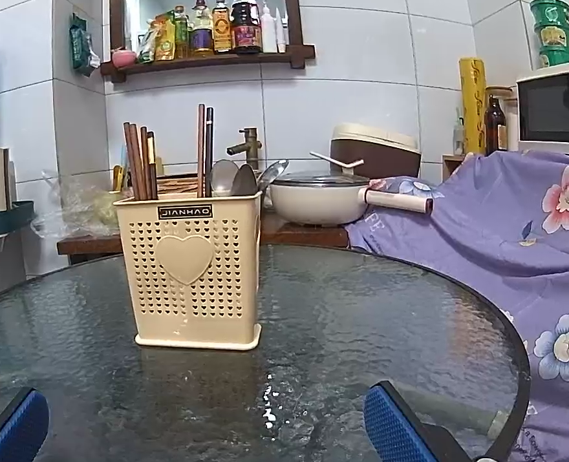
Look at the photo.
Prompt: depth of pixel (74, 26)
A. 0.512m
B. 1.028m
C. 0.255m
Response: B

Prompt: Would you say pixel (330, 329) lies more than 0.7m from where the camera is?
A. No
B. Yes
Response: A

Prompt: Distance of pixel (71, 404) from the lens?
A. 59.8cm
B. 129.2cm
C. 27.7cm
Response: C

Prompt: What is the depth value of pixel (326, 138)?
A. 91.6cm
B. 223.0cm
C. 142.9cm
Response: C

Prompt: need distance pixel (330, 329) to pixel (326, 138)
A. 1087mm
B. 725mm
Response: A

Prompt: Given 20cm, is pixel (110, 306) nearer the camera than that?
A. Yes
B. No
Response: B

